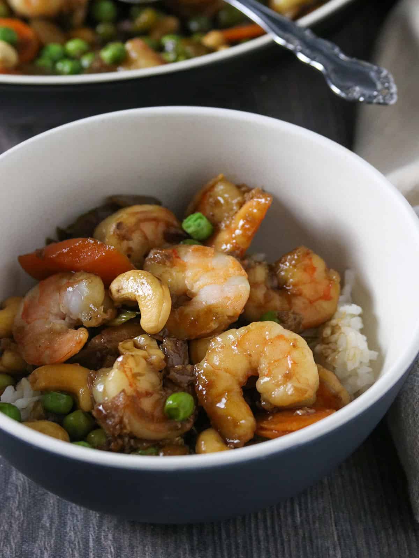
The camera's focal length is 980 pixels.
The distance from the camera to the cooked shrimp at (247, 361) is 316 mm.
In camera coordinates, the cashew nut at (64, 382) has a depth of 323 mm.
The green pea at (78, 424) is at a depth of 321 mm.
